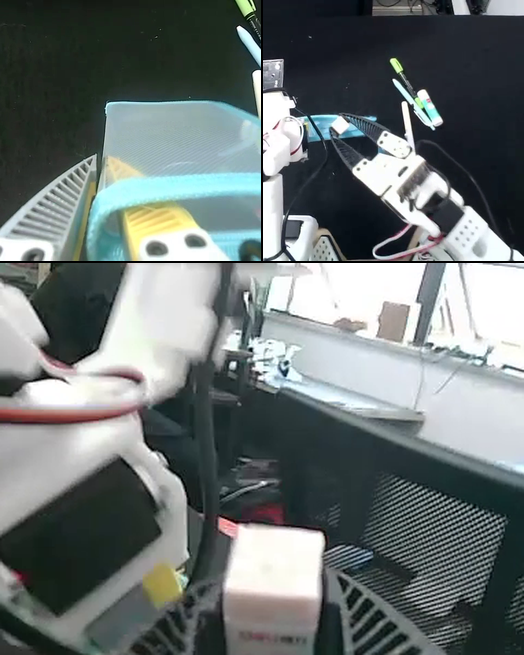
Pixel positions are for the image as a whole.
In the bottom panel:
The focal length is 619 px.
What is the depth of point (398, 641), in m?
0.106
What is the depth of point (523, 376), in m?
2.438
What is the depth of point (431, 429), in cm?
271.3
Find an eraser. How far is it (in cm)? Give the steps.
Location: (272, 630)
Edge pixels: (225, 644), (313, 654)
Span in the image = sqrt((313 - 225)^2 + (654 - 644)^2) = 89 px
Actual span ≈ 1.8 cm
Depth = focal length * actual span / span in the image = 619 * 1.8 / 89 = 12.5 cm
